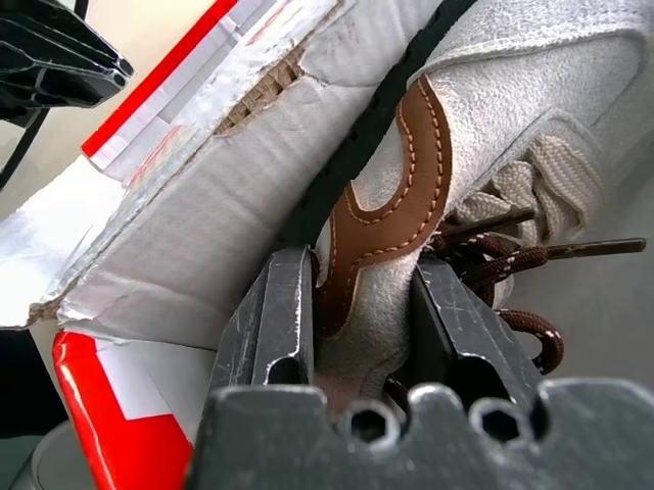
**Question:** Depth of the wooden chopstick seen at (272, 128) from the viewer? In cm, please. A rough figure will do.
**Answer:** wooden chopstick not visible

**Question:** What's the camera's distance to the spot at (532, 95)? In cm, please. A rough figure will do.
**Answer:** approx. 8 cm

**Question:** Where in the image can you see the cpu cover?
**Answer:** not in this picture

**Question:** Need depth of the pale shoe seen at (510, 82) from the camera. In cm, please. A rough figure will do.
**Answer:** approx. 8 cm

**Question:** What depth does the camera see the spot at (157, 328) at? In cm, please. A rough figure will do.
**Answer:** approx. 10 cm

